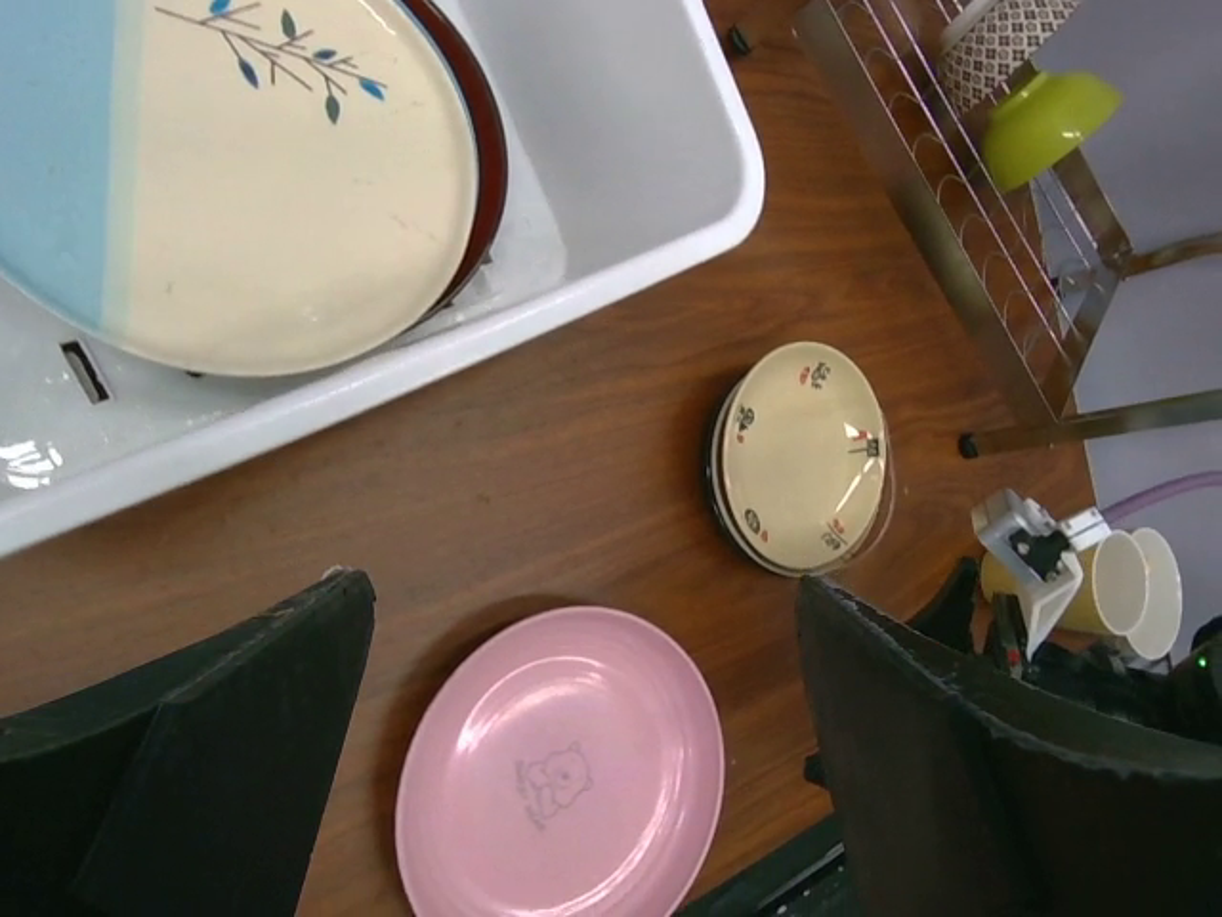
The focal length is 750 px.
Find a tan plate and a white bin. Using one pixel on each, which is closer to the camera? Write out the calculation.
Tan plate: at (804, 438), depth ≈ 52.2 cm
White bin: at (634, 151), depth ≈ 36.9 cm
Depths: 36.9 < 52.2
Closer to the camera: white bin
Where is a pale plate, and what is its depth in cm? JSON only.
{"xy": [239, 180], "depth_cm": 30.7}
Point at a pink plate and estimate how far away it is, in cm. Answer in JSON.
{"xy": [566, 765], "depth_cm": 43.1}
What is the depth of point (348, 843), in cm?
37.3
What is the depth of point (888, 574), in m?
0.587
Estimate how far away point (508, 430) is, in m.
0.437
